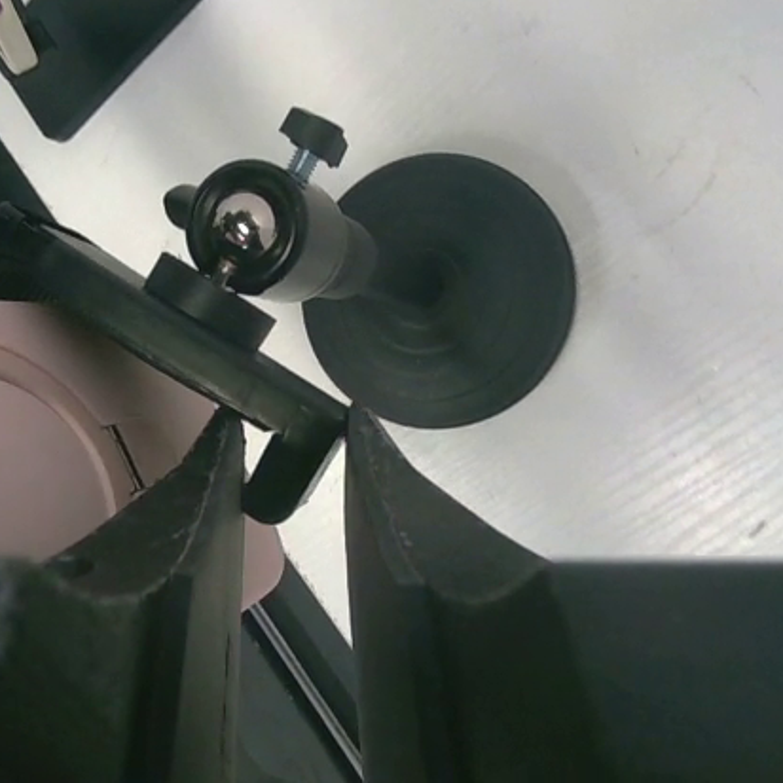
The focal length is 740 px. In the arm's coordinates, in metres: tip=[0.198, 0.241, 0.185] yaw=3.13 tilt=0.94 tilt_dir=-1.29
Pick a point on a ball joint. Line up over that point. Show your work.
Ball joint: pixel (266, 236)
Spot straight below the gripper: (296, 425)
Error right in the picture ≈ -0.003 m
Error up in the picture ≈ 0.038 m
Picture right, in the arm's axes = (cos(yaw), sin(yaw)) = (cos(3.13), sin(3.13)) = (-1.000, 0.012)
Picture up, in the arm's axes = (-sin(yaw), cos(yaw)) = (-0.012, -1.000)
Move = error right · picture right + error up · picture up = -0.003 · (-1.000, 0.012) + 0.038 · (-0.012, -1.000) = (0.003, -0.038) m
Target = tip + move = (0.198, 0.241) + (0.003, -0.038) = (0.201, 0.203) m
Distance to move = √(0.003² + (-0.038)²) = 0.038 m
Lined up to begin with (within 0.02 m)? 0.038 ≥ 0.02, so no
